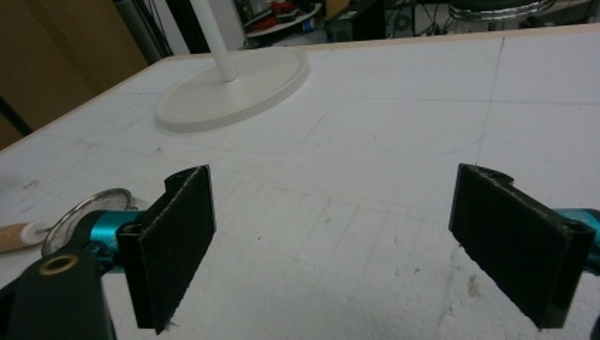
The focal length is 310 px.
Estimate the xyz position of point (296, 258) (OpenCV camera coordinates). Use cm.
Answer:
(-0.2, 5.1, 17.5)

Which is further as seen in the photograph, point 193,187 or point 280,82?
point 280,82

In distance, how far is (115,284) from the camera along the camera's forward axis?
195 millimetres

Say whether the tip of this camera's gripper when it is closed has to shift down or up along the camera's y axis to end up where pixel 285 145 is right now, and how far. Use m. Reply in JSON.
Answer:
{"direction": "up", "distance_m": 0.028}

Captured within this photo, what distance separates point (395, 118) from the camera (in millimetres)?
257

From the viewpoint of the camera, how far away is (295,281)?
164 mm

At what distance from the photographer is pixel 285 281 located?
0.166 metres

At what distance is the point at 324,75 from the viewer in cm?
36.1

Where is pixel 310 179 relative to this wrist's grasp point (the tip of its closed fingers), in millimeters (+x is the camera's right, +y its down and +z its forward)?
(-1, 1, 112)

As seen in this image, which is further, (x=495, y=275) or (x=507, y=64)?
(x=507, y=64)

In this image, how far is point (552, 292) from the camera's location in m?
0.064

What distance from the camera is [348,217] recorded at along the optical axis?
18.8cm

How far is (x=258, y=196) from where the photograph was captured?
0.226 metres

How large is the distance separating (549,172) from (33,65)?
2.058 meters

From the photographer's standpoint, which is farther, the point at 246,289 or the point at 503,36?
the point at 503,36

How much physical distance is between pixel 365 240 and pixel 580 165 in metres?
0.130

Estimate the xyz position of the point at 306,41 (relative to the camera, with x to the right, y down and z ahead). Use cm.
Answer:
(5.5, -107.3, 258.4)

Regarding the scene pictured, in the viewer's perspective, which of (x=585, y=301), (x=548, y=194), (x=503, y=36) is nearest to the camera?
(x=585, y=301)

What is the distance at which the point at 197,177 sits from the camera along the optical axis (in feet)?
0.282

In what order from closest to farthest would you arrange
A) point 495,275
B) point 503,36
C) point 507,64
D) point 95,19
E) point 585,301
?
point 495,275
point 585,301
point 507,64
point 503,36
point 95,19

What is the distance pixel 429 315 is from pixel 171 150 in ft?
0.908

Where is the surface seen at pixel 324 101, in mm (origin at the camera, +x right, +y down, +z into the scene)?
(25, -69, 313)

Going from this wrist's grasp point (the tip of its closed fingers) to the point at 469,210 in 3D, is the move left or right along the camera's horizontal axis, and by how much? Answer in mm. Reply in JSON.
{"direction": "right", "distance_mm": 41}

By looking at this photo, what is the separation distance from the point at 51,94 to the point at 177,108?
1712mm

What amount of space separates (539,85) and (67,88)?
205.6cm

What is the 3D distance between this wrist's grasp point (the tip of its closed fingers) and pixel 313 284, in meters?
0.071

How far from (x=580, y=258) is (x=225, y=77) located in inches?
15.45
